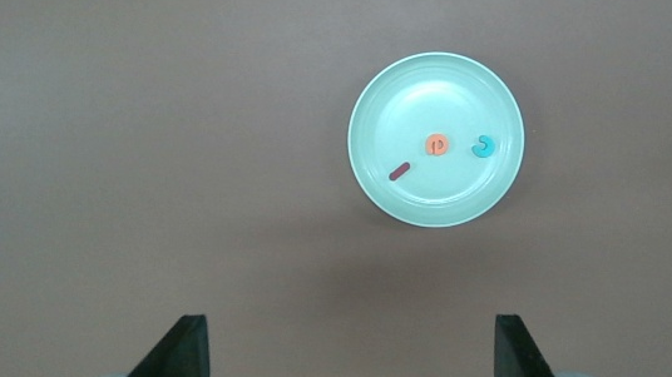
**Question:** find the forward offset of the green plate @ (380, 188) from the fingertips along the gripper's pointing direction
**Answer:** Approx. 39.4 centimetres.

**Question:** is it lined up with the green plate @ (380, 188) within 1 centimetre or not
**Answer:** no

